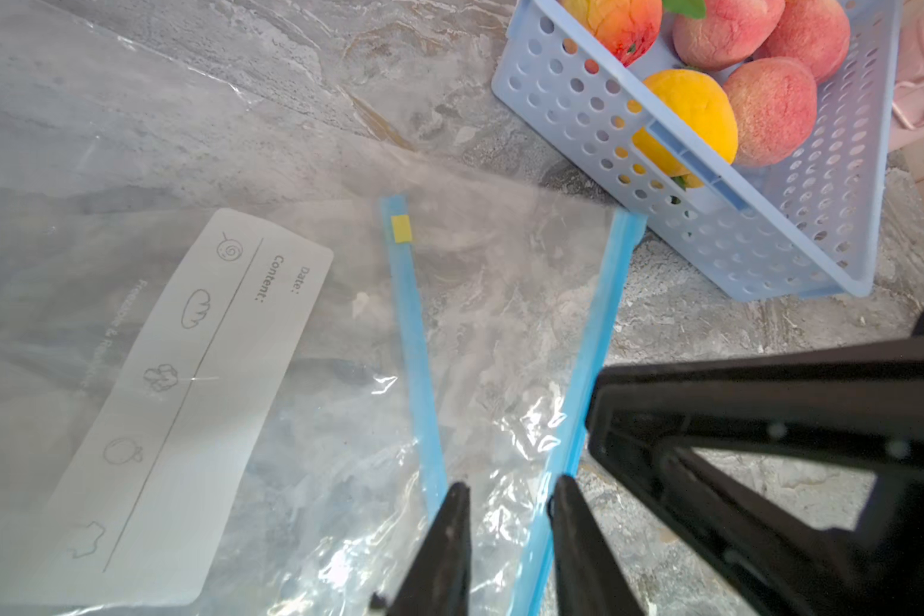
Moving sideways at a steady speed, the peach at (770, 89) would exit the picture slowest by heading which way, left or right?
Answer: left
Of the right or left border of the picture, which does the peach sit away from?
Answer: left
